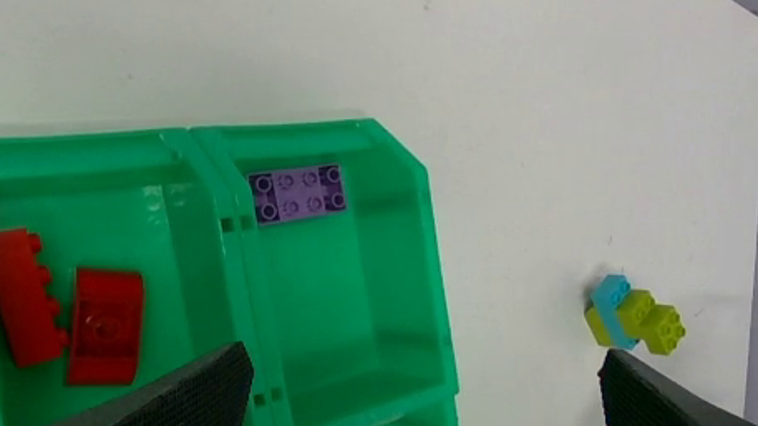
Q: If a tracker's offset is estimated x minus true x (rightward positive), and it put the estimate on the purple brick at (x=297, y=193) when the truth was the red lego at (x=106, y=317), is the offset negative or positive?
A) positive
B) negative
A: A
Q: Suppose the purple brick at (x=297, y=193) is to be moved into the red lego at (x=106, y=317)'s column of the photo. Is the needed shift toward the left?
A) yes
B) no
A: A
